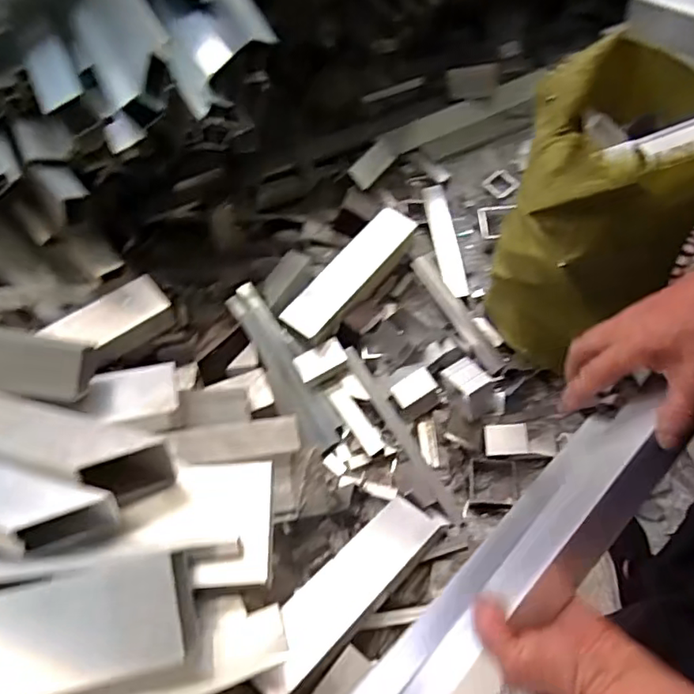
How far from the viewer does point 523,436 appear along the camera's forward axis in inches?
52.70

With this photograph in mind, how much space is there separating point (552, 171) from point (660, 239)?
234 mm

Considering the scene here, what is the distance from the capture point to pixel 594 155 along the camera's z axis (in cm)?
94.7

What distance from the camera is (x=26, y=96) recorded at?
126.5 centimetres

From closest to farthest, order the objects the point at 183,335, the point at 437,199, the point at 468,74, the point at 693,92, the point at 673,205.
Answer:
the point at 673,205, the point at 693,92, the point at 183,335, the point at 437,199, the point at 468,74

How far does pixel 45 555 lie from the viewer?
91.0 cm

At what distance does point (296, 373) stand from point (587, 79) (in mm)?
877

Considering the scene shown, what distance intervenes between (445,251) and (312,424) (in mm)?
621

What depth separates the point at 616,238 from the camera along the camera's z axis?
100.7cm

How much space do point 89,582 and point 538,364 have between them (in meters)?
1.055

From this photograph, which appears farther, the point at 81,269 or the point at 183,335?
the point at 183,335

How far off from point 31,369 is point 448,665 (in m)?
0.916

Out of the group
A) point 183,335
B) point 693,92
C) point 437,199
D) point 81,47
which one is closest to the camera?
point 693,92

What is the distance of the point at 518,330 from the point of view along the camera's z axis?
136.5 cm

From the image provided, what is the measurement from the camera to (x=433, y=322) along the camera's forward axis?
1.583 meters

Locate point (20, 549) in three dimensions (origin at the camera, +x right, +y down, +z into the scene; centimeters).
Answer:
(-48.6, 30.4, 89.3)

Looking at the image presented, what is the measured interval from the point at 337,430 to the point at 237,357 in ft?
1.035

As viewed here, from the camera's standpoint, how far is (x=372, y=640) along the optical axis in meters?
1.176

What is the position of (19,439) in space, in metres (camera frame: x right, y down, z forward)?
(-0.519, 0.147, 0.950)

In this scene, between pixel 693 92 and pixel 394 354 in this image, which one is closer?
pixel 693 92

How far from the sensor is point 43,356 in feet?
3.542

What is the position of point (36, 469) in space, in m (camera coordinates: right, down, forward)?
(-0.481, 0.192, 0.929)

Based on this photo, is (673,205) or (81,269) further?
(81,269)
